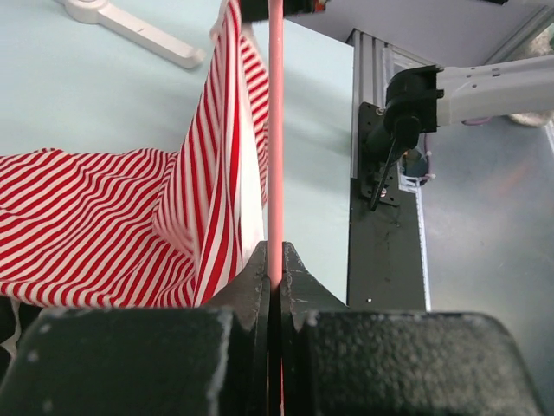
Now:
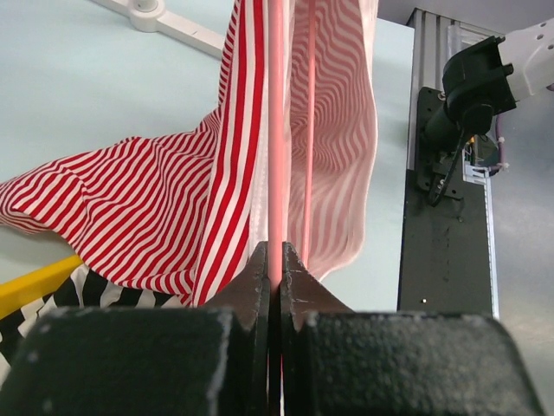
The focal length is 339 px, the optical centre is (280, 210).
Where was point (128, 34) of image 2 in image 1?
[63, 23]
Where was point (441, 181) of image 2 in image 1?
[382, 190]
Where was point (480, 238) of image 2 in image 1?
[414, 241]
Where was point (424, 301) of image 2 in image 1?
[369, 300]
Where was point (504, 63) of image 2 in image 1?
[437, 88]
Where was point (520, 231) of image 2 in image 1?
[445, 235]
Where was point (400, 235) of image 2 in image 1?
[346, 239]
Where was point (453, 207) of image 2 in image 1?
[391, 213]
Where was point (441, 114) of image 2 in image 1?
[380, 128]
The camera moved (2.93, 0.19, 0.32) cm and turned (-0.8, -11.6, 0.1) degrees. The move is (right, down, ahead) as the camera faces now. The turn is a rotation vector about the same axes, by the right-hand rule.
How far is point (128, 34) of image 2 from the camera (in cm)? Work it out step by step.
Match in image 1: (63, 23)
Lens distortion: small
Without the rotation = (63, 23) rotated by (0.8, 11.6, -0.1) degrees = (148, 36)
Parallax in x = 148 - 128 = 20 px
Pixels from centre = 148 - 280 = -132 px
Depth = (focal length * move right - pixels from centre * move ahead) / parallax = (339 * 2.93 - (-132) * 0.32) / 20 = (993.27 - (-42.24)) / 20 = 1035.51 / 20 = 51.8 cm
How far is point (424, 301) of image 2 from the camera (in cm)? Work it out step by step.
Match in image 1: (369, 300)
Lens distortion: small
Without the rotation = (369, 300) rotated by (0.8, 11.6, -0.1) degrees = (447, 302)
Parallax in x = 447 - 424 = 23 px
Pixels from centre = 447 - 280 = 167 px
Depth = (focal length * move right - pixels from centre * move ahead) / parallax = (339 * 2.93 - 167 * 0.32) / 23 = (993.27 - 53.44) / 23 = 939.83 / 23 = 40.9 cm
